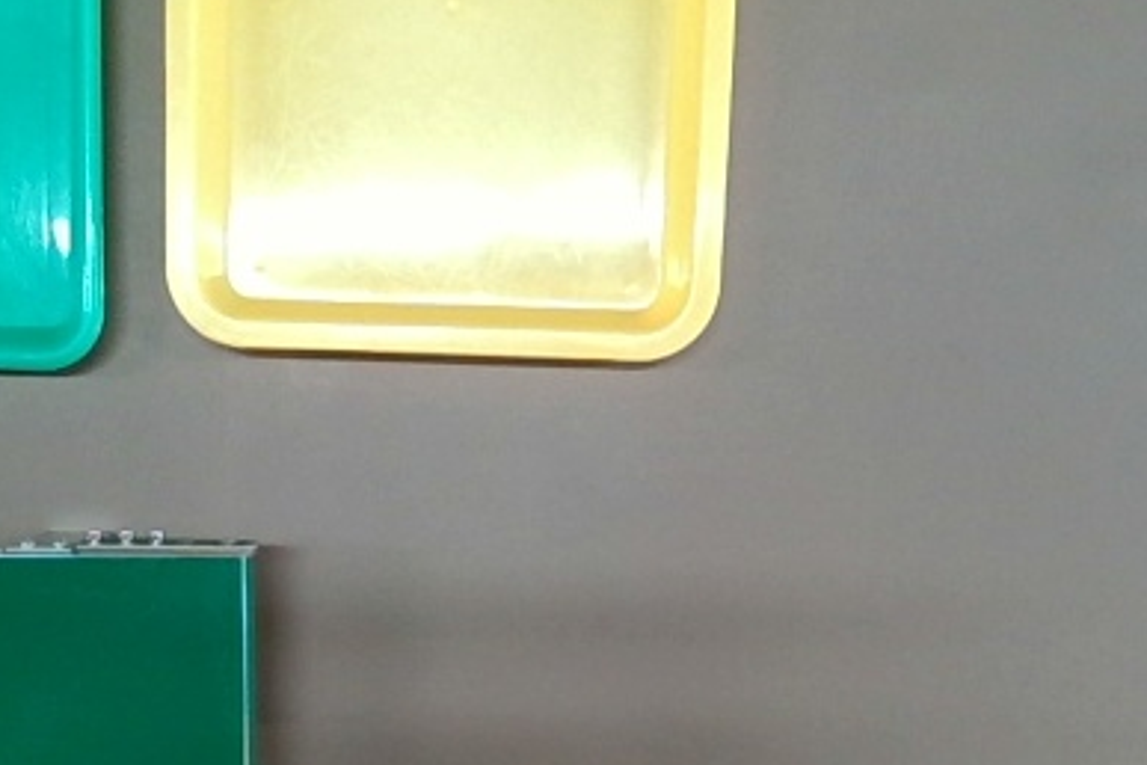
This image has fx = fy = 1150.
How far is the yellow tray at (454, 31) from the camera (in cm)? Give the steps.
True span: about 26.2 cm
Opposite edges: (170, 88), (727, 88)
Span in pixels = 727 - 170 = 557 px
Depth = focal length * true span / span in pixels = 1150 * 26.2 / 557 = 54.1 cm
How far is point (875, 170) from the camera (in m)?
0.565
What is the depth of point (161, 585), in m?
0.526
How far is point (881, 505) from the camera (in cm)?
58.7
